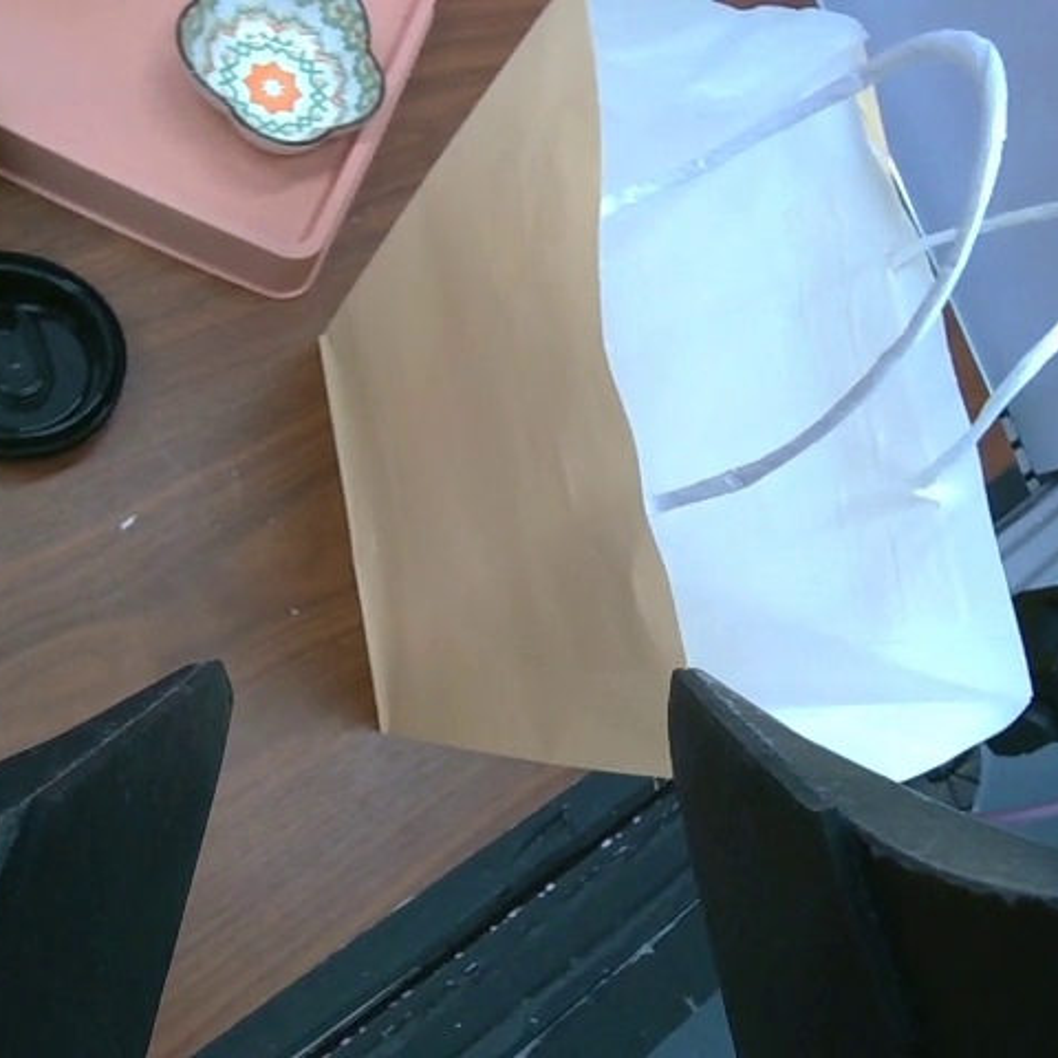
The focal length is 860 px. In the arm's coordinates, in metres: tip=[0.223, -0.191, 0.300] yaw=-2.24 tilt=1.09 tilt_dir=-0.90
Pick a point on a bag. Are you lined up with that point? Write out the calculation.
Bag: at (549, 519)
Going straight down, the gripper lands at: (217, 696)
Offset right in the picture ≈ 0.061 m
Offset up in the picture ≈ 0.049 m
Picture right, in the arm's axes = (cos(yaw), sin(yaw)) = (cos(-2.24), sin(-2.24)) = (-0.620, -0.784)
Picture up, in the arm's axes = (-sin(yaw), cos(yaw)) = (0.784, -0.620)
Move = offset right × picture right + offset up × picture up = 0.061 × (-0.620, -0.784) + 0.049 × (0.784, -0.620) = (0.001, -0.078) m
New position = tip + move = (0.223, -0.191) + (0.001, -0.078) = (0.224, -0.269) m
Length of the move = √(0.001² + (-0.078)²) = 0.078 m
Lined up (within 0.02 m)? 0.078 ≥ 0.02, so no
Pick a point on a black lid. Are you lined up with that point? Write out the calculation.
Black lid: at (5, 351)
Going straight down, the gripper lands at: (217, 696)
Offset right in the picture ≈ -0.103 m
Offset up in the picture ≈ 0.146 m
Picture right, in the arm's axes = (cos(yaw), sin(yaw)) = (cos(-2.24), sin(-2.24)) = (-0.620, -0.784)
Picture up, in the arm's axes = (-sin(yaw), cos(yaw)) = (0.784, -0.620)
Move = offset right × picture right + offset up × picture up = -0.103 × (-0.620, -0.784) + 0.146 × (0.784, -0.620) = (0.178, -0.010) m
New position = tip + move = (0.223, -0.191) + (0.178, -0.010) = (0.401, -0.201) m
Length of the move = √(0.178² + (-0.010)²) = 0.178 m
Lined up (within 0.02 m)? 0.178 ≥ 0.02, so no
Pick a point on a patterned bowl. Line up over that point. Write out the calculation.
Patterned bowl: at (289, 67)
Going straight down, the gripper lands at: (217, 696)
Offset right in the picture ≈ 0.010 m
Offset up in the picture ≈ 0.323 m
Picture right, in the arm's axes = (cos(yaw), sin(yaw)) = (cos(-2.24), sin(-2.24)) = (-0.620, -0.784)
Picture up, in the arm's axes = (-sin(yaw), cos(yaw)) = (0.784, -0.620)
Move = offset right × picture right + offset up × picture up = 0.010 × (-0.620, -0.784) + 0.323 × (0.784, -0.620) = (0.247, -0.208) m
New position = tip + move = (0.223, -0.191) + (0.247, -0.208) = (0.470, -0.399) m
Length of the move = √(0.247² + (-0.208)²) = 0.323 m
Lined up before moving (within 0.02 m)? 0.323 ≥ 0.02, so no
